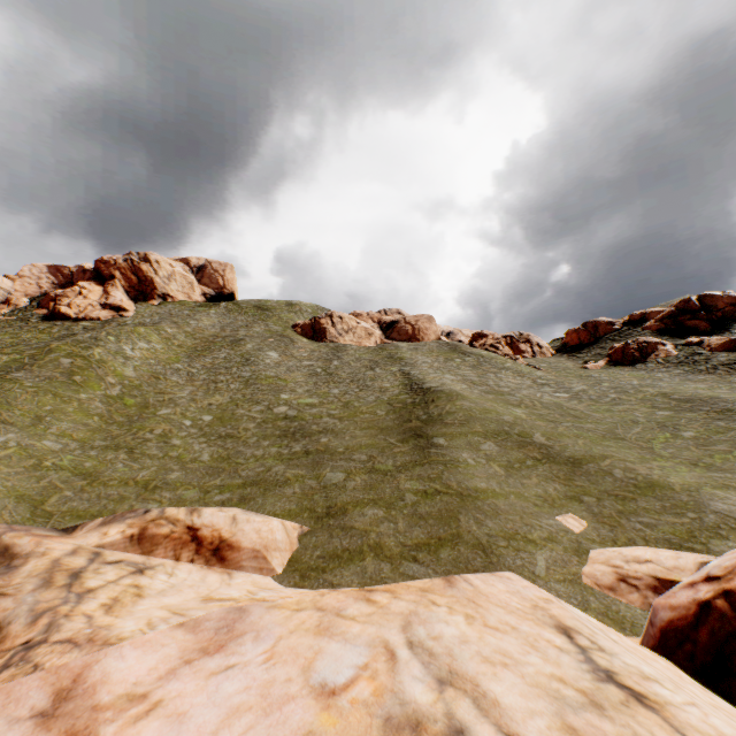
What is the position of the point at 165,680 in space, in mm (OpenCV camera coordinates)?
(-1583, 2434, 2869)

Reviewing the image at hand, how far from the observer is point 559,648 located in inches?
146

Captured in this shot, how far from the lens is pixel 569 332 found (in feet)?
202

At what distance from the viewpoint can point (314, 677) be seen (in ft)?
9.56

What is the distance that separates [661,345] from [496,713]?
175 ft

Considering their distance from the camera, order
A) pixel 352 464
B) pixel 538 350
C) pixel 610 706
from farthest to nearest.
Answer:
pixel 538 350 → pixel 352 464 → pixel 610 706

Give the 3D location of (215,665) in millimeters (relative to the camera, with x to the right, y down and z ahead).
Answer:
(-1261, 2460, 3045)

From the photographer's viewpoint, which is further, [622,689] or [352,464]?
[352,464]

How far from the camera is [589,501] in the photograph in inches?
599

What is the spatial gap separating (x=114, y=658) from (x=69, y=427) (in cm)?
2691

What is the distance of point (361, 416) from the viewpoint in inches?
1094

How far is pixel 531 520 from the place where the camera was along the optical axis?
13.9 meters

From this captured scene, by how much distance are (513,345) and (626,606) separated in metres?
50.4

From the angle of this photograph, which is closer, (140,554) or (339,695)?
(339,695)

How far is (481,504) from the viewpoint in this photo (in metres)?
14.8

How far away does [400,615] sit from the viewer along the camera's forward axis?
3.87 metres

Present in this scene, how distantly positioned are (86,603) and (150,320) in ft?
201

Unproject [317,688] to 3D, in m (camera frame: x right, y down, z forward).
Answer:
(-0.38, 2.44, 2.80)

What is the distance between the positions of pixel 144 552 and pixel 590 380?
136ft

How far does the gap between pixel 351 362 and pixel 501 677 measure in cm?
4286

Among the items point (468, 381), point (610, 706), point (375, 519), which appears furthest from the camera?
point (468, 381)

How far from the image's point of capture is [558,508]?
14.9 meters

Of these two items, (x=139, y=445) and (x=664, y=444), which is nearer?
(x=664, y=444)
